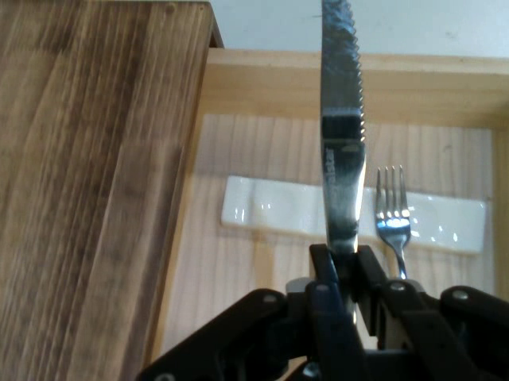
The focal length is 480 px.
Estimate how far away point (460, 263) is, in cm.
40.8
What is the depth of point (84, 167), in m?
0.363
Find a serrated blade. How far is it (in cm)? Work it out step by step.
Pixel: (343, 148)
Opposite edges: (322, 127), (362, 126)
Size in pixels = √((362 − 322)² + (127 − 126)²) = 40 px
Physical size ≈ 1.3 cm
Depth = focal length × physical size ÷ size in pixels = 480 × 1.3 ÷ 40 = 15.6 cm
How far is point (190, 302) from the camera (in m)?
0.428
